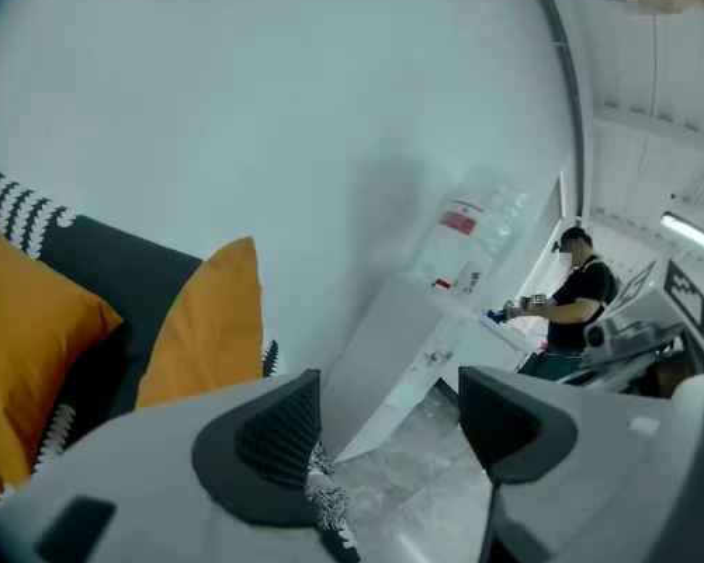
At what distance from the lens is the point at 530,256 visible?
203.0cm

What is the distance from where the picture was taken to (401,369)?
2.094 ft

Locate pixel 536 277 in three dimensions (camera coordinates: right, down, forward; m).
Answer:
(2.683, -0.026, 2.403)

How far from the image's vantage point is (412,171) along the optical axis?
0.643 meters

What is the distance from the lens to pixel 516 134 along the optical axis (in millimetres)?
750

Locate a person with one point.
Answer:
[582,298]

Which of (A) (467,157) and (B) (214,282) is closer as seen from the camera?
(B) (214,282)

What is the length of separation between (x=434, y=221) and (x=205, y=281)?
29.89 inches

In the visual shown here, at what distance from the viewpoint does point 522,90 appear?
621 mm

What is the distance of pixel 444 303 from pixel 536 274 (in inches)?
117.11

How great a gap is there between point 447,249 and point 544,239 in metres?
2.663

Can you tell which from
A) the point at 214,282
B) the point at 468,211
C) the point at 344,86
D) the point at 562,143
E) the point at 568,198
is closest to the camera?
the point at 214,282

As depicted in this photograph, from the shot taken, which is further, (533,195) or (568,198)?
(568,198)

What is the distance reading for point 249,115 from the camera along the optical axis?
0.398 metres

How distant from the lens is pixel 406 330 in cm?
65.7

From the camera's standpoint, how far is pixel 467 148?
2.232 feet

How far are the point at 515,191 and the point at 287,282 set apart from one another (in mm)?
797

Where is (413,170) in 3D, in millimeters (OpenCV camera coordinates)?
(202, -381, 643)
